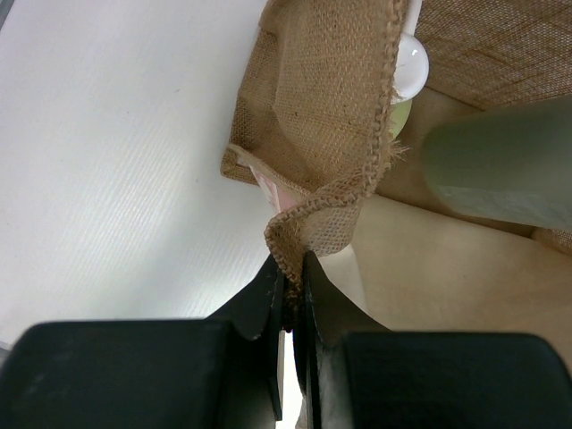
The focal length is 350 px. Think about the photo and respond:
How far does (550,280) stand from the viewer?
0.300 m

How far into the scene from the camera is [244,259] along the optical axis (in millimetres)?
324

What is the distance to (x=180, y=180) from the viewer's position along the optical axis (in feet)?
1.005

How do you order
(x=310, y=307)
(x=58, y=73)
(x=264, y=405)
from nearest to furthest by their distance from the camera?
(x=264, y=405) → (x=310, y=307) → (x=58, y=73)

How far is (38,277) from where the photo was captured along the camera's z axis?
0.299 meters

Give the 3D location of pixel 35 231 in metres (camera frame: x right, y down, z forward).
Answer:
(-0.217, 0.014, 0.294)

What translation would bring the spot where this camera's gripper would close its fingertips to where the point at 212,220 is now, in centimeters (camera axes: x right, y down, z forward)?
(-7.2, -1.4, 16.6)

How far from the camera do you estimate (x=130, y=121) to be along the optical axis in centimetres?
29.4

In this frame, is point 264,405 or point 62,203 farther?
point 62,203

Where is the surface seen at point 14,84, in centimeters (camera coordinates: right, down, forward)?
(-22.2, -10.5, 27.8)

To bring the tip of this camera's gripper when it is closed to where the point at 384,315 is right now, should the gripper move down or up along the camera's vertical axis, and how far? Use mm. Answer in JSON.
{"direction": "down", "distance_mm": 59}

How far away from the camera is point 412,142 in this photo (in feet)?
1.059

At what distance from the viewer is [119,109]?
0.957 feet

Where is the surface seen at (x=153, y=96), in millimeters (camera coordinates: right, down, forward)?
(-117, -101, 294)

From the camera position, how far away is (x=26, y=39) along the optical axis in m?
0.275

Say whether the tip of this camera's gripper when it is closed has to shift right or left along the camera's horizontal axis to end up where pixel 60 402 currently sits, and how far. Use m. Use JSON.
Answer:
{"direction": "left", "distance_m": 0.021}

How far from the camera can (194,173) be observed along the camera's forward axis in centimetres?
30.8

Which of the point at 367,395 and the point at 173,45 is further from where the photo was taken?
the point at 173,45

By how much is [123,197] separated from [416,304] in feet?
0.862

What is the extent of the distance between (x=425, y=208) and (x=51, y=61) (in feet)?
1.138

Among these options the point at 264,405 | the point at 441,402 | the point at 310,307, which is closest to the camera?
the point at 441,402

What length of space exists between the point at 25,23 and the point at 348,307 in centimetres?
34.0

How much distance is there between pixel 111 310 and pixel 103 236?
0.068 m

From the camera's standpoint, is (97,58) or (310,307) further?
(97,58)

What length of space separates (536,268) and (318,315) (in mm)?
316

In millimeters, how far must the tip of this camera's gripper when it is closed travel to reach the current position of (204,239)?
185

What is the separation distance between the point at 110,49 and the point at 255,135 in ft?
0.450
